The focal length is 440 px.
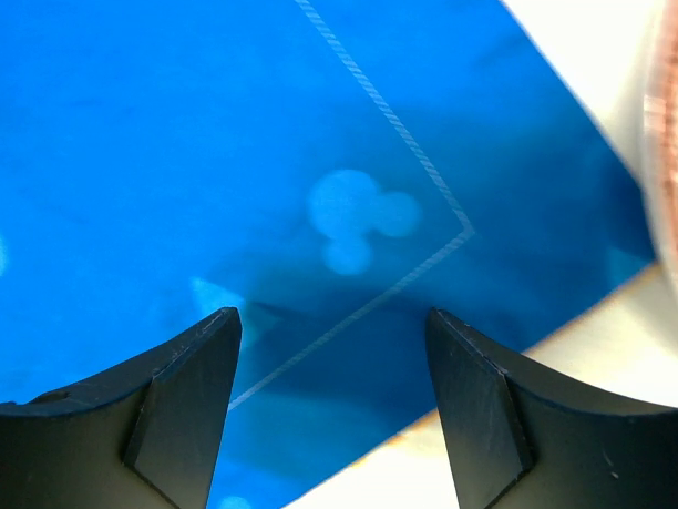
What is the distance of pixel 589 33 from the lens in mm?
127

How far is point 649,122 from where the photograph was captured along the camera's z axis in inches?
4.96

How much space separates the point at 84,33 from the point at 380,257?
0.414 feet

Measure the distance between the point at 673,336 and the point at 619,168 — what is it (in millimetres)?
57

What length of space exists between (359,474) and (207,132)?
134 mm

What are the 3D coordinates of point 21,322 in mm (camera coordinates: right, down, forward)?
(-125, 27, 168)

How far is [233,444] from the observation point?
165mm

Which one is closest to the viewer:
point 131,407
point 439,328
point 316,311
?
point 131,407

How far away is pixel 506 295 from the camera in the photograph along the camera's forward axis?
0.14 meters

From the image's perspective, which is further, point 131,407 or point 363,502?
point 363,502

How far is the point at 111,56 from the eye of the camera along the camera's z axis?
5.75 inches

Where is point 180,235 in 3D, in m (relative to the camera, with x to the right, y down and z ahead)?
(-0.056, -0.007, 0.153)

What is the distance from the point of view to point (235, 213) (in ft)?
0.49

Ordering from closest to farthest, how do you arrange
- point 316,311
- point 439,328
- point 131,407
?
point 131,407
point 439,328
point 316,311

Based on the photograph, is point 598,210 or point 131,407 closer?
point 131,407

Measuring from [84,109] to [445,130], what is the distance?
12.4 cm

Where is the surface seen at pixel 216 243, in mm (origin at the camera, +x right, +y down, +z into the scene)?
(-43, -4, 152)

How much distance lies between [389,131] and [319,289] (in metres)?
0.06

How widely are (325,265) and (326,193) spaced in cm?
2.4

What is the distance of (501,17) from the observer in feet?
0.43

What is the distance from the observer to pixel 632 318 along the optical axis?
0.458ft

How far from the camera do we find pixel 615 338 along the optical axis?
14.1cm
